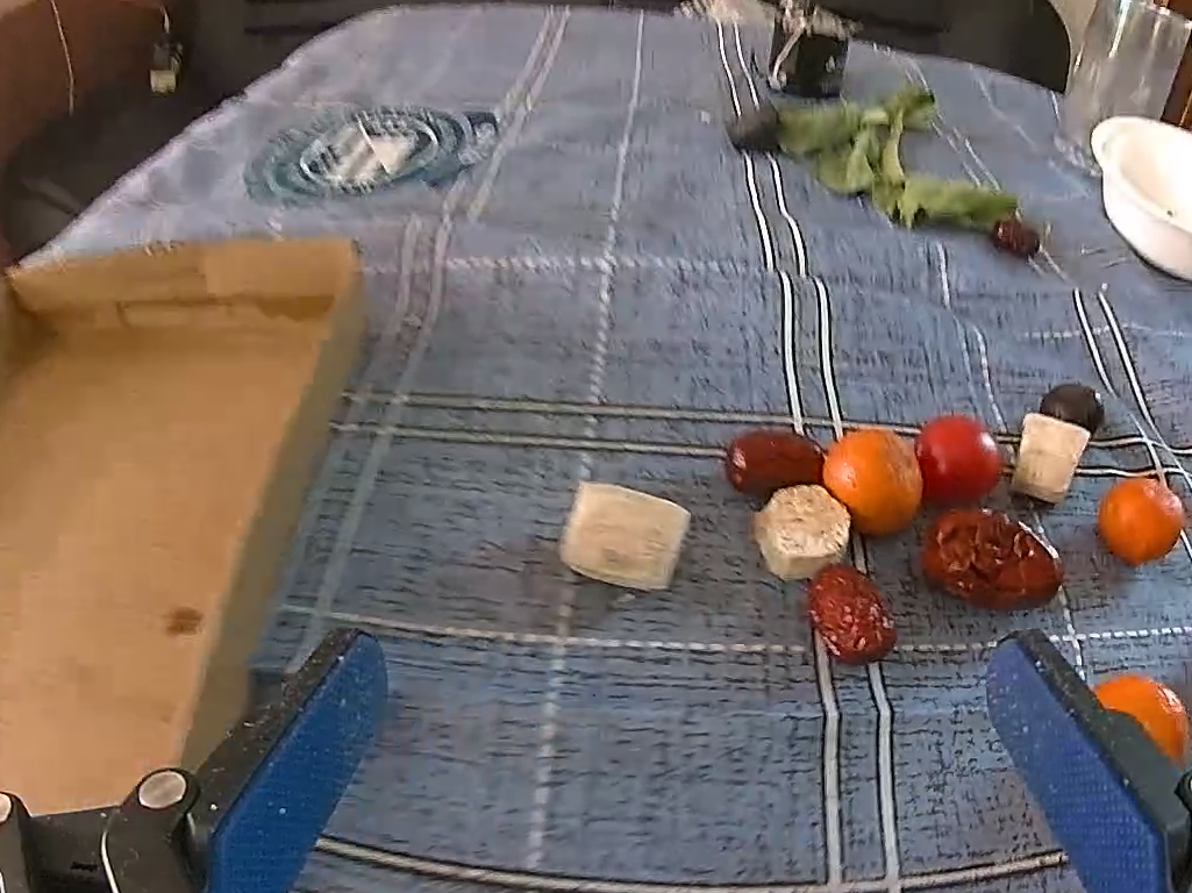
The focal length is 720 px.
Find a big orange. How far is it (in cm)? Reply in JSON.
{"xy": [868, 468], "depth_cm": 20.6}
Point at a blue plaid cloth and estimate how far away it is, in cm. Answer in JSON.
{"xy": [648, 872], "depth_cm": 14.3}
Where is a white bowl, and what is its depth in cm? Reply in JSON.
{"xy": [1191, 206], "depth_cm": 39.8}
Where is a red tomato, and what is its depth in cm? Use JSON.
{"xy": [958, 457], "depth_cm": 21.9}
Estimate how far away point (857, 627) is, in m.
0.178
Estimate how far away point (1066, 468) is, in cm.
21.6
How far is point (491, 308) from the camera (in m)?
0.274
